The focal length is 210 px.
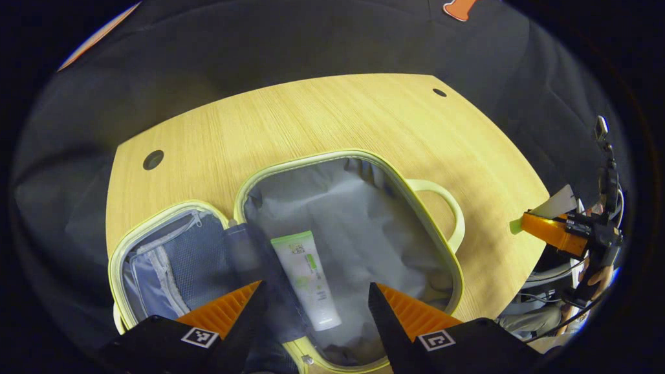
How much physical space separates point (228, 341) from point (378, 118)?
0.51 meters

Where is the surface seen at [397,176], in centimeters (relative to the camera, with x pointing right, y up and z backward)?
(9.3, 1.7, -28.6)

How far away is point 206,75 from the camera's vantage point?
1.112ft

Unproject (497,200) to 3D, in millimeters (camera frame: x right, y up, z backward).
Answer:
(404, -27, -386)

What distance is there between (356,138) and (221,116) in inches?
12.31

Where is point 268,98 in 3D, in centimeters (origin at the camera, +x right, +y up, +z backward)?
(-15.4, 25.3, -45.7)

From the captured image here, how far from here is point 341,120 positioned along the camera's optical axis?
0.44m

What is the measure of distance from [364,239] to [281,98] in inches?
16.23

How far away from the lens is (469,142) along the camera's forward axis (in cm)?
48.1

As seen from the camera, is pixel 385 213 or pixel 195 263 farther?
pixel 385 213

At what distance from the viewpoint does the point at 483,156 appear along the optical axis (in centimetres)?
46.1

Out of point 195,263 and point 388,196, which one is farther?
point 388,196

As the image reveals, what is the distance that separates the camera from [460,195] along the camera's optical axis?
0.38 m

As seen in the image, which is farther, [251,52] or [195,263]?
[251,52]

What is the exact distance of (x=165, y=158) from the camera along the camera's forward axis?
330mm

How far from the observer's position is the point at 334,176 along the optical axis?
318 millimetres

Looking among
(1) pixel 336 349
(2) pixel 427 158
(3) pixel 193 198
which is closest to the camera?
(1) pixel 336 349

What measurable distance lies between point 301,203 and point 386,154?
0.677 ft

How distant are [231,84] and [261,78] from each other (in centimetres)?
7.7

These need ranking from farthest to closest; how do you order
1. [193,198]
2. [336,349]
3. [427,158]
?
[427,158] > [193,198] > [336,349]

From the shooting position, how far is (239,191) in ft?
0.81

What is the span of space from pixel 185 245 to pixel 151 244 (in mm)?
66

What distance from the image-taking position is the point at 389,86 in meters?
0.56
